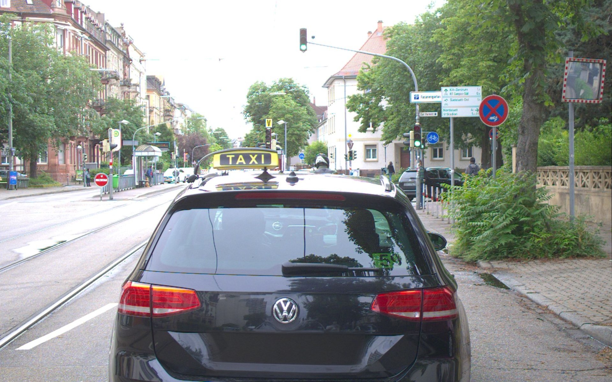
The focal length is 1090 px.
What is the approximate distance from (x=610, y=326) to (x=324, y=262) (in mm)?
6528

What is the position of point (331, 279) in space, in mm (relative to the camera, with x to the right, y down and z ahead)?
(122, 404, 4803)

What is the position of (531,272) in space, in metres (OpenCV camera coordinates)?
(3.46, 1.29, 16.63)

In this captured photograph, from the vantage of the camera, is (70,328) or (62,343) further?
(70,328)

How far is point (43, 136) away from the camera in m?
78.5

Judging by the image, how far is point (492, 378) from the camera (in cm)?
813

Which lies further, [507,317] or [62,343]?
[507,317]

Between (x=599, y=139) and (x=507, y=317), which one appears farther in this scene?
(x=599, y=139)

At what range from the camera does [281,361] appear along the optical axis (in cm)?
470

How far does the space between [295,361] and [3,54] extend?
6632 cm

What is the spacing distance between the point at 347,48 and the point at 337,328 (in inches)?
1378

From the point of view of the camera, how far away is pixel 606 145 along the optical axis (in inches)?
1033

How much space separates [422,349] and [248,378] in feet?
2.51

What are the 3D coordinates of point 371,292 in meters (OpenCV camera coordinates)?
(0.29, 0.45, 4.74)

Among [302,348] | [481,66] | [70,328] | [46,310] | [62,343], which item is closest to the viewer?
[302,348]

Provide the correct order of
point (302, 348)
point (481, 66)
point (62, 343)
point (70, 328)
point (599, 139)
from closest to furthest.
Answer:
point (302, 348) → point (62, 343) → point (70, 328) → point (599, 139) → point (481, 66)

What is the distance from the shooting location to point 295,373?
473cm

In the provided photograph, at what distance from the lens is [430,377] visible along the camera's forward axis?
471cm

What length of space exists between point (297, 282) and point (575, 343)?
228 inches

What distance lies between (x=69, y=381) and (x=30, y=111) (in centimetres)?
7382

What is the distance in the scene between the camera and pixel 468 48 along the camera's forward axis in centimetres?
4667

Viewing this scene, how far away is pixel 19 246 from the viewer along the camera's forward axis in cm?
2087

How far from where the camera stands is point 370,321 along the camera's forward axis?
4.71 metres
